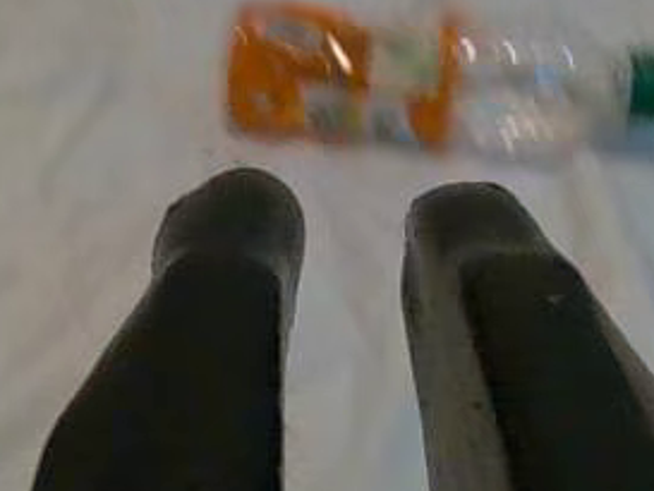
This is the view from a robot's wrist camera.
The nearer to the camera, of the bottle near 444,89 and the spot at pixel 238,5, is the bottle near 444,89.
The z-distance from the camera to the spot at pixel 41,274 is 37.6 centimetres.
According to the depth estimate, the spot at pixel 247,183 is 10.3 centimetres from the camera.
